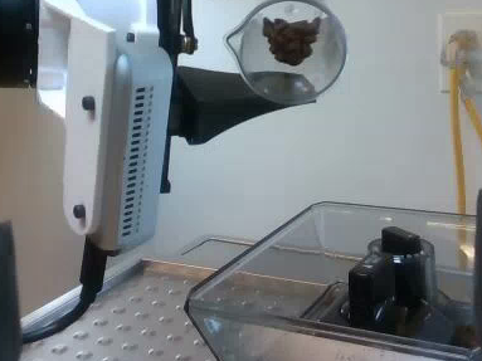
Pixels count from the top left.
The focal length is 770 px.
1. Pick the farther one: the beans or the perforated metal tabletop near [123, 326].
The perforated metal tabletop.
2. open gripper how much for the beans?
About 2.4 cm.
3. What's the 3D distance the dark knob near [388, 269] to the perforated metal tabletop?
About 17.4 cm.
4. Give me the range from the camera to the dark knob.
About 37.1 cm.
